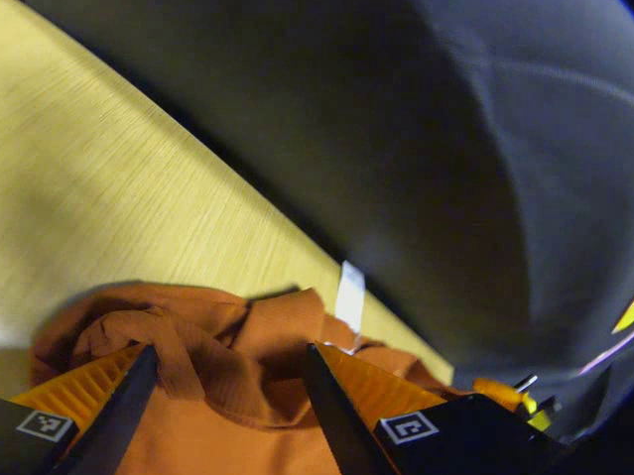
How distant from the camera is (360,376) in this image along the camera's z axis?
11.5cm

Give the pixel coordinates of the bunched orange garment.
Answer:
(222, 449)

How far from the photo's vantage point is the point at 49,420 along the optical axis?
4.6cm

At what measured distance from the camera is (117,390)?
0.08 m

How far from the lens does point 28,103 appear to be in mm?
122

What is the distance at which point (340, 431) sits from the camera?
3.61 inches

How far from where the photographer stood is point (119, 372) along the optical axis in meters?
0.10
